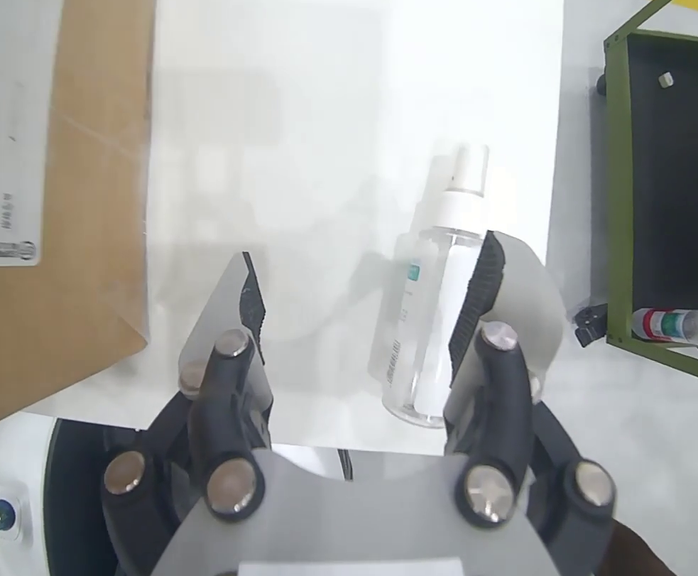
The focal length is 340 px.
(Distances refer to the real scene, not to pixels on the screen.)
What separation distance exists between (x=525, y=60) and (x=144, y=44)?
225mm

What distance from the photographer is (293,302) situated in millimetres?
205

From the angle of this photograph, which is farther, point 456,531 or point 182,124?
point 182,124

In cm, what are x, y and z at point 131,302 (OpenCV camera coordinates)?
(-12.2, 0.9, 19.4)

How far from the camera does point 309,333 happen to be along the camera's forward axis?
20.7cm

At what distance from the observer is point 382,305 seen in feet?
0.668

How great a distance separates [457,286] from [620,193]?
74.8 cm

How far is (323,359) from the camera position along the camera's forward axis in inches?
8.18

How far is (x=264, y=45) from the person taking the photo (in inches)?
7.42

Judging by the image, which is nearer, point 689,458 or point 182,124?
point 182,124

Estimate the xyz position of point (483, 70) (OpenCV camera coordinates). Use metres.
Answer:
(0.079, -0.129, 0.185)

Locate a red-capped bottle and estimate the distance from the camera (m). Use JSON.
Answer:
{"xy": [696, 326], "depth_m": 0.588}

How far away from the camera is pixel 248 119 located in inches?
7.65

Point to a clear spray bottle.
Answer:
(434, 291)

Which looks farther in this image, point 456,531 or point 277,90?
point 277,90

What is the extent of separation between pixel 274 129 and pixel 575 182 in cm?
85.2

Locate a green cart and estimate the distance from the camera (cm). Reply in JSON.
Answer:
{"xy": [693, 177], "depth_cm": 65.8}

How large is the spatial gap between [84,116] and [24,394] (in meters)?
0.120

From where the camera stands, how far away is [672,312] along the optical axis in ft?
2.047

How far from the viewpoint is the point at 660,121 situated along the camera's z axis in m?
0.645
